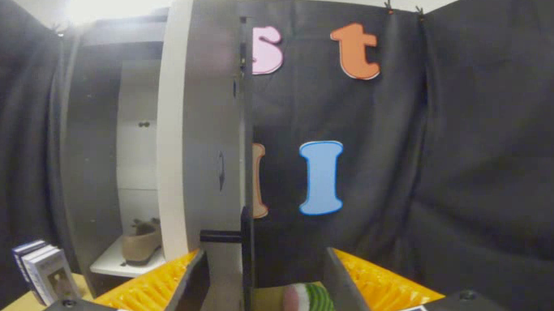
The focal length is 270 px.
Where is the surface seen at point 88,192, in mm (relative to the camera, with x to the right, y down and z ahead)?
(-469, 110, 540)

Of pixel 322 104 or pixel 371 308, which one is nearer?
pixel 371 308

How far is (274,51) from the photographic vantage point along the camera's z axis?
888 mm

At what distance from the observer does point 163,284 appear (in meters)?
0.110

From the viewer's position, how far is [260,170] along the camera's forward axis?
0.898 metres

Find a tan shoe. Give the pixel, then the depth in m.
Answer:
(141, 240), 0.534 m

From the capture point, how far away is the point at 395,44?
2.828ft

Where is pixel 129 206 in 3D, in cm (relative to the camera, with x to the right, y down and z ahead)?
(-45.3, 18.3, 71.8)

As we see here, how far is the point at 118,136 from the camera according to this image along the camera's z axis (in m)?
0.710

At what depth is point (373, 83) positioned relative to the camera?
0.908m

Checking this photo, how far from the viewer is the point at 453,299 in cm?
7.1

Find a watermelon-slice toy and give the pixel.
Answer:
[310, 309]

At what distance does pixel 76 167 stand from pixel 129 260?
10.92 inches

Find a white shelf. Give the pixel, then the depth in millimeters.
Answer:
(110, 266), 491 millimeters

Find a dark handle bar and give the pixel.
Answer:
(223, 236)

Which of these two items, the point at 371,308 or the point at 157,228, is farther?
the point at 157,228

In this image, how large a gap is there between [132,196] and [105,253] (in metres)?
0.234

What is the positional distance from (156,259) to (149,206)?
0.233m

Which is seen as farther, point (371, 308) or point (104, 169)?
point (104, 169)

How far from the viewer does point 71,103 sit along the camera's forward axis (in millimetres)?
465

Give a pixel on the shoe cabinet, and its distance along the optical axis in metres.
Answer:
(94, 121), 0.576 metres

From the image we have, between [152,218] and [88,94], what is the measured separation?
45.5 cm
